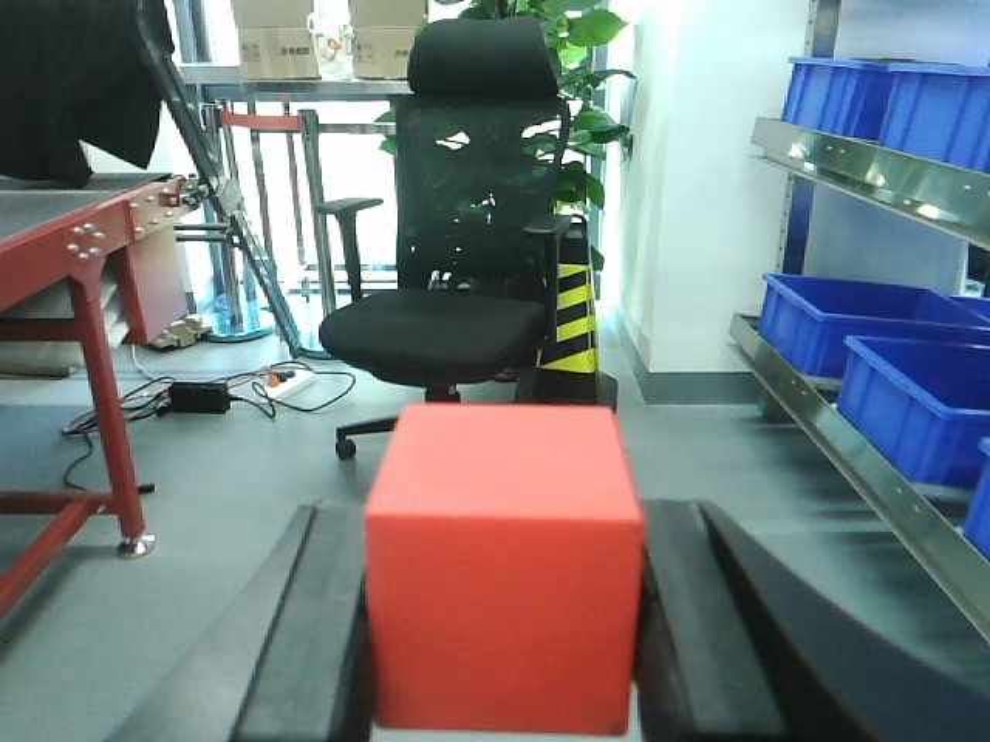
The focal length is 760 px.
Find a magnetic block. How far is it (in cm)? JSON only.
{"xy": [503, 517], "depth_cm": 8.2}
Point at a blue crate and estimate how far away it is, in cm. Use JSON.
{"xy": [837, 96], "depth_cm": 164.5}
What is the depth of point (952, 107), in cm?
129.0
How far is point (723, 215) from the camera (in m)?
2.19
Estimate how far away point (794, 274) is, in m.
2.02
